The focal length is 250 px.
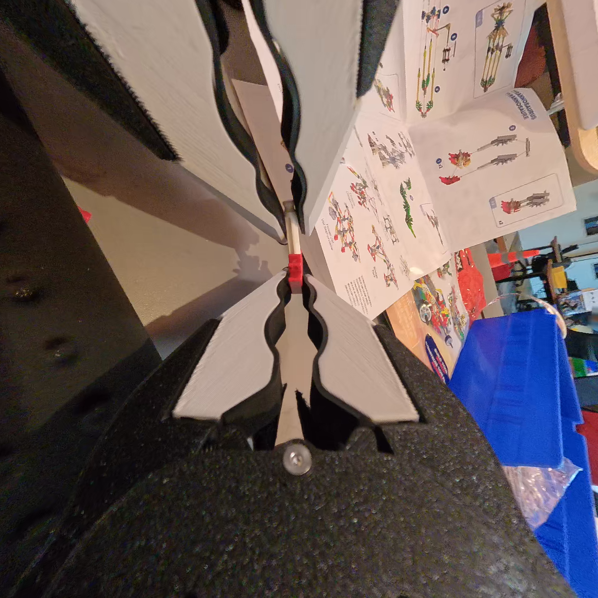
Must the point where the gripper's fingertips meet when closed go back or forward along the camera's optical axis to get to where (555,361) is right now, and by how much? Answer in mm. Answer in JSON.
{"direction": "forward", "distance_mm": 116}

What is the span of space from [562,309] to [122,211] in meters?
4.61

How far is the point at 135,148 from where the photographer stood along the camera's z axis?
4.74 inches

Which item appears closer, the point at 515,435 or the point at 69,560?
the point at 69,560

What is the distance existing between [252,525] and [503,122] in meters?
0.46

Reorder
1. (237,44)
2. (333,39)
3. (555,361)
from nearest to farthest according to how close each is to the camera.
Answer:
(333,39), (237,44), (555,361)

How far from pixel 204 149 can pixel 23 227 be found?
6.2cm

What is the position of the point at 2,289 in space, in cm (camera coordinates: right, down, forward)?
(-8.7, -0.3, 7.4)

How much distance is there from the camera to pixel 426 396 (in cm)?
6.9

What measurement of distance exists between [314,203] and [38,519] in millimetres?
136

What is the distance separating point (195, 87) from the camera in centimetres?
6.6

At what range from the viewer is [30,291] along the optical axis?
0.255ft

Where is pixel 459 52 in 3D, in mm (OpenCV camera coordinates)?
(202, -310, 315)

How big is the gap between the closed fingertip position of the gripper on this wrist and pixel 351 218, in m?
0.07

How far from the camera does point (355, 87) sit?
0.244ft

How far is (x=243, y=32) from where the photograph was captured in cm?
17.7

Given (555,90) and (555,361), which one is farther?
(555,90)

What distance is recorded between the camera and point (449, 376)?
295mm

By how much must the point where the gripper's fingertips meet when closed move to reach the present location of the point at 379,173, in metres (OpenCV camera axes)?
(0.084, -0.117, 0.111)

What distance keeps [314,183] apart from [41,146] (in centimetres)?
9.9

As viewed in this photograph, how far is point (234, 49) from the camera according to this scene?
169mm

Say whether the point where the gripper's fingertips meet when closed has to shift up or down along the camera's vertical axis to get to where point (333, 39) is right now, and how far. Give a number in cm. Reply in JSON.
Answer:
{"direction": "up", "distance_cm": 5.2}

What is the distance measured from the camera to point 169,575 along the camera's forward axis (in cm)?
3.8

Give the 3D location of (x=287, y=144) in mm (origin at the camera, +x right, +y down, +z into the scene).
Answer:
(-4, -55, 90)

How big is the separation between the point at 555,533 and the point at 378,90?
56.7 cm

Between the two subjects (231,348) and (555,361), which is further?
(555,361)

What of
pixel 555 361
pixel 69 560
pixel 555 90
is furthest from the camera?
pixel 555 90
